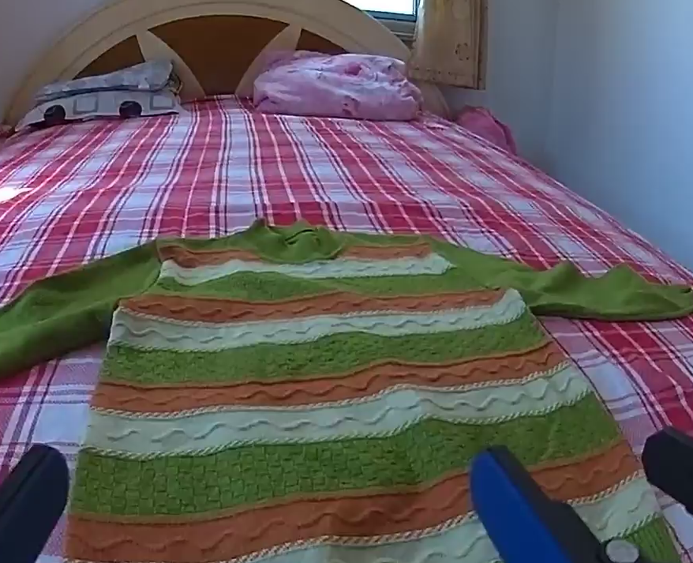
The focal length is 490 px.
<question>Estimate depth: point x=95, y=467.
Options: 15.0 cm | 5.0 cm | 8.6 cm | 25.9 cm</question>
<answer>25.9 cm</answer>
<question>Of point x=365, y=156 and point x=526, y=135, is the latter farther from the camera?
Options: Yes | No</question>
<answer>Yes</answer>
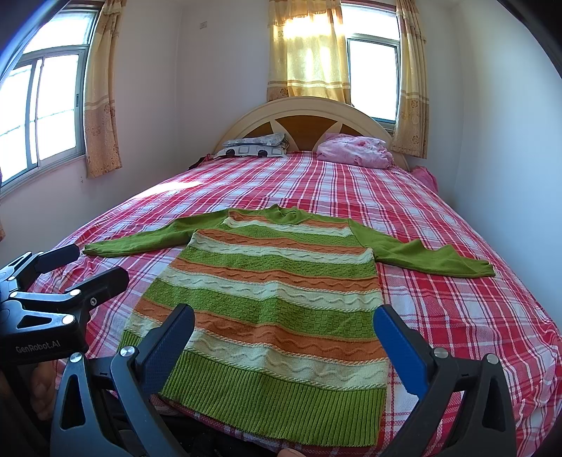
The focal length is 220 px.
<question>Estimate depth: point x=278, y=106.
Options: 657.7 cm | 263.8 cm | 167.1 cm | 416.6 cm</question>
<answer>167.1 cm</answer>
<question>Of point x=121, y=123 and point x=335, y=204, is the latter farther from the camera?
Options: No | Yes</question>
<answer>No</answer>
